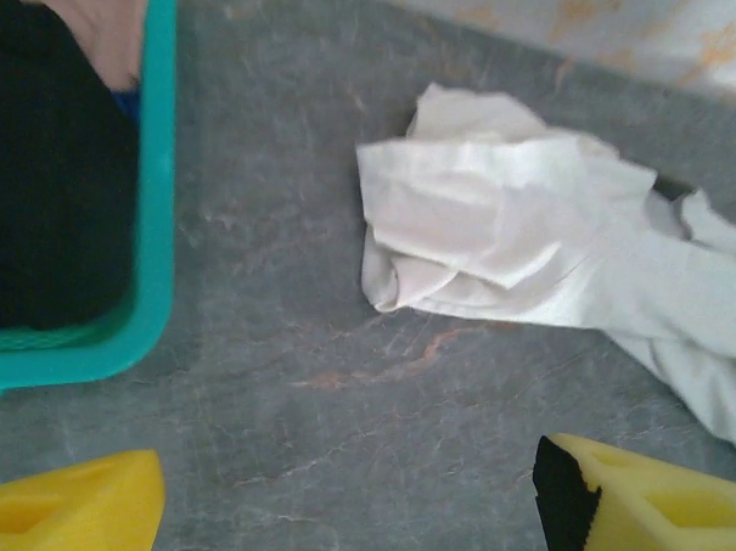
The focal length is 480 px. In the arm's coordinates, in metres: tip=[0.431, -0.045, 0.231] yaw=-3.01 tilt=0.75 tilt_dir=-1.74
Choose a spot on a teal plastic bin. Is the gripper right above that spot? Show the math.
Teal plastic bin: at (158, 235)
Spot straight below the gripper: (258, 425)
Error right in the picture ~ -0.053 m
Error up in the picture ~ 0.081 m
Picture right, in the arm's axes = (cos(yaw), sin(yaw)) = (cos(-3.01), sin(-3.01)) = (-0.991, -0.131)
Picture up, in the arm's axes = (-sin(yaw), cos(yaw)) = (0.131, -0.991)
Move = error right * picture right + error up * picture up = -0.053 * (-0.991, -0.131) + 0.081 * (0.131, -0.991) = (0.063, -0.073) m
Goal = tip + move = (0.431, -0.045) + (0.063, -0.073) = (0.494, -0.118) m
Length of the move = sqrt(0.063**2 + (-0.073)**2) = 0.096 m
Lined up (within 0.02 m)? 0.096 >= 0.02, so no
